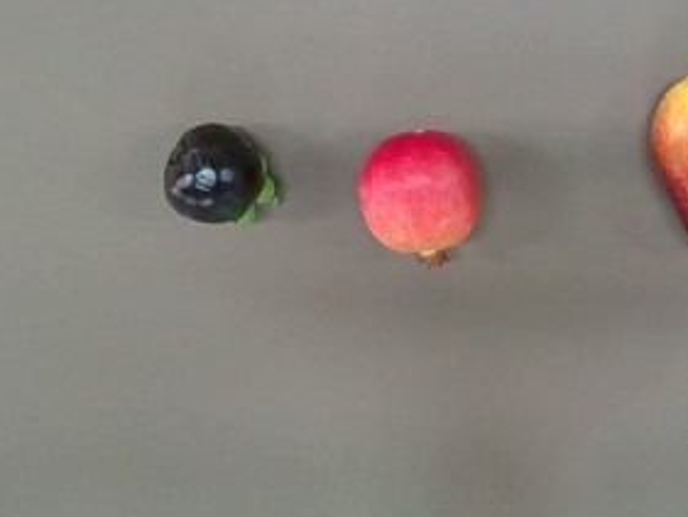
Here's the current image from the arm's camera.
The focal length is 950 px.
Input: What depth would a depth sensor at the camera report for pixel 13,503? In centimeters, please.
Output: Approximately 78.3 cm
Input: Can you estimate how far pixel 503,336 is from pixel 37,180? In centimeters, please.
Output: Approximately 33.2 cm
Input: does the camera sit more than 30 cm from pixel 596,91
Return a boolean.
Output: True
Input: What's the z-distance of pixel 503,336 from the camera? In centimeters, please.
Output: Approximately 66.5 cm
Input: Using depth, how far is pixel 153,202 from pixel 596,91? In centimeters, please.
Output: Approximately 30.6 cm
